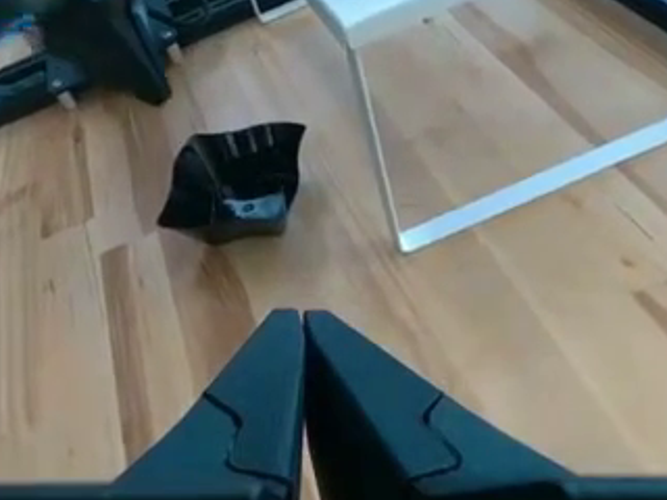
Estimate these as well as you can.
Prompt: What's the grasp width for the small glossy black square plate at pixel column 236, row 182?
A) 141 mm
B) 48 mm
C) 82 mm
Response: C)

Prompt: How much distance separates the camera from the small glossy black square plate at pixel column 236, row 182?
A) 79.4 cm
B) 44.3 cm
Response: B)

